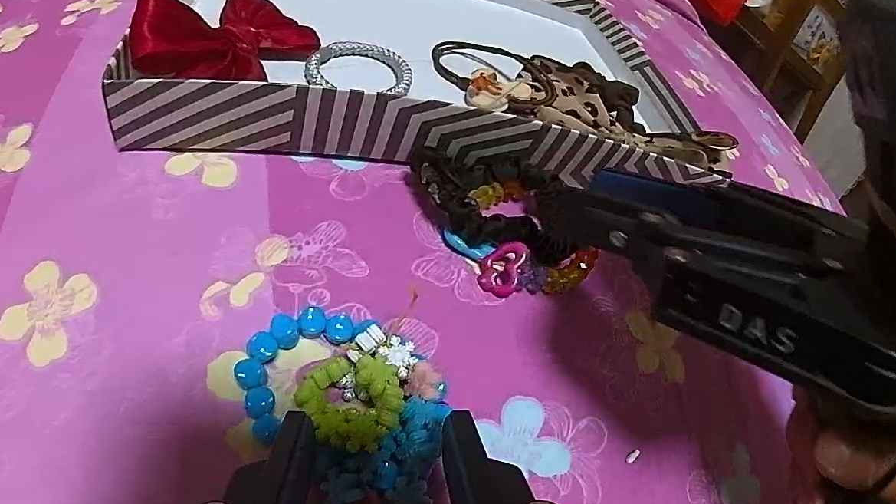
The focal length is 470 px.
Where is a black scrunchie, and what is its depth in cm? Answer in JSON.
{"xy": [446, 181], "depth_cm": 17.2}
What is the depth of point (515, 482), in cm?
8.6
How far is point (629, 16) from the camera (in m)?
0.44
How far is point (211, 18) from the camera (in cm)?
23.2
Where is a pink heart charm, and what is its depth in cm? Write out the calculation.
Pixel: (501, 268)
Edge pixels: (492, 294), (511, 242)
Size in the image = √((511 - 492)² + (294 - 242)²) = 55 px
True size ≈ 2.1 cm
Depth = focal length × true size / size in the image = 470 × 2.1 / 55 = 17.9 cm
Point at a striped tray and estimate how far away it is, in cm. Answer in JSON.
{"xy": [169, 115], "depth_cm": 15.8}
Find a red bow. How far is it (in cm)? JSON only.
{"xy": [173, 42], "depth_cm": 16.6}
